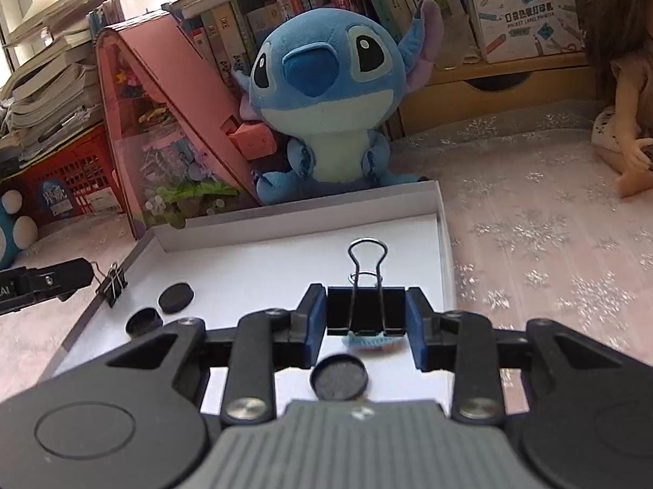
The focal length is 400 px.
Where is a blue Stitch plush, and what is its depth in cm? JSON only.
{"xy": [327, 94], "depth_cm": 32.1}
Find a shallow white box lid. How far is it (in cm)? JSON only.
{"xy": [295, 214], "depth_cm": 34.9}
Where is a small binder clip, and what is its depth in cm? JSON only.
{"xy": [114, 284], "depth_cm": 31.2}
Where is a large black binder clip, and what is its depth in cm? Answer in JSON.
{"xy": [365, 310], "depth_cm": 13.4}
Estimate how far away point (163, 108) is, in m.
0.36
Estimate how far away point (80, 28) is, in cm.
42.4
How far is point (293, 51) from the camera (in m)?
0.31
